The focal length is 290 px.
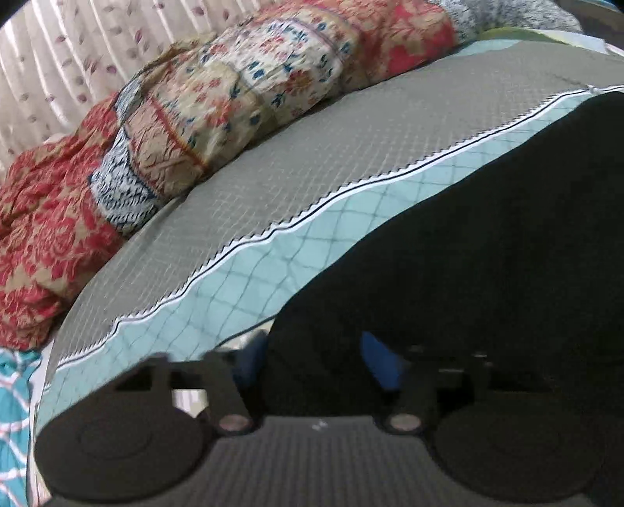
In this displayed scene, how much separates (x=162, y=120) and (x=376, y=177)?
29.5cm

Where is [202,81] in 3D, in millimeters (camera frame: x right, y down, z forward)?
(-156, -249, 310)

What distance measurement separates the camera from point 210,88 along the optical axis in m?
0.304

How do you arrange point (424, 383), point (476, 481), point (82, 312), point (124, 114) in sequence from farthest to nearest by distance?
point (124, 114), point (82, 312), point (424, 383), point (476, 481)

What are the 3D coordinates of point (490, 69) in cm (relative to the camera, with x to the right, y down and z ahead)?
(24.9, -28.6, 29.3)

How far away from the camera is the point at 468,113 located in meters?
0.247

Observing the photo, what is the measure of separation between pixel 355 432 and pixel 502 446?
34 mm

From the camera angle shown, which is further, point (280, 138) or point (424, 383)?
point (280, 138)

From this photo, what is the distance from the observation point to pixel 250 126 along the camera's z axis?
331 mm

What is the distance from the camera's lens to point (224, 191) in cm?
30.9

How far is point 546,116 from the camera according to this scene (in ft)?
0.646

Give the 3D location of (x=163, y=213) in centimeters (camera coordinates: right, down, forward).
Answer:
(-20.0, -6.8, 33.2)

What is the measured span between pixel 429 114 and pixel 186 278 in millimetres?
300

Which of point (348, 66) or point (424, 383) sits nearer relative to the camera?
point (424, 383)

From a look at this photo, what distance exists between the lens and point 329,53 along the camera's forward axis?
1.021 ft

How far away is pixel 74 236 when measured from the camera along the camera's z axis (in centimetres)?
30.0

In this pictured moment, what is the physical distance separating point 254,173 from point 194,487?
1.016 ft

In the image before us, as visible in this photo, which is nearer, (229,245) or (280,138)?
(229,245)

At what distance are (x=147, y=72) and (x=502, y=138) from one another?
0.668 metres

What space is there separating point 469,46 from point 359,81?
0.865 feet

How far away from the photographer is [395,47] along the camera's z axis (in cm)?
33.6

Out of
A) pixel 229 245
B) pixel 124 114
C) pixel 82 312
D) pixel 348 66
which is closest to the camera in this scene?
pixel 229 245

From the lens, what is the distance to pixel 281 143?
13.14 inches
